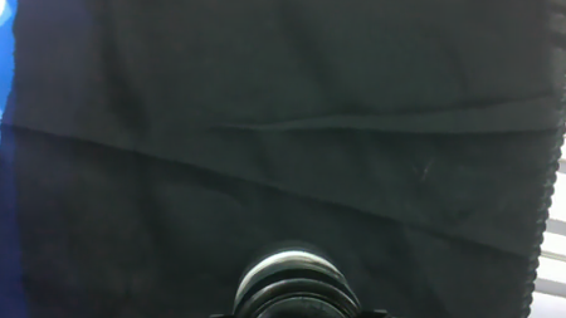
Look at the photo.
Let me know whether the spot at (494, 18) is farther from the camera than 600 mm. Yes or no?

no

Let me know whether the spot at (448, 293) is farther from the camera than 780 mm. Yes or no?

no

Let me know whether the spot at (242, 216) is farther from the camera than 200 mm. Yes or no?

yes

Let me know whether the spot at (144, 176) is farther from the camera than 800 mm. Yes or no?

no

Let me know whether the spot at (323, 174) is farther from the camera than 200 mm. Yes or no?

yes

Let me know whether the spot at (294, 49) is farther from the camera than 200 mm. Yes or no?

yes

